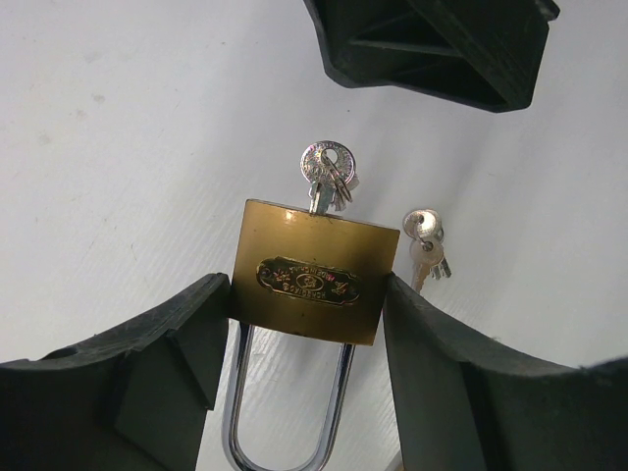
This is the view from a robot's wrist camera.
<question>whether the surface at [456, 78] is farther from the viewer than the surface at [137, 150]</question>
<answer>no</answer>
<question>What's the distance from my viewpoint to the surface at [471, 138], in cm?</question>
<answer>24.0</answer>
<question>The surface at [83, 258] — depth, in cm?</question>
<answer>25.4</answer>
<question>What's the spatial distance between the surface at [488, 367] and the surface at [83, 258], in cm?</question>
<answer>26.6</answer>
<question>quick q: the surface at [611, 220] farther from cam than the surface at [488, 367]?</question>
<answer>yes</answer>
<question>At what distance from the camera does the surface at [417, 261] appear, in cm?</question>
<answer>23.4</answer>
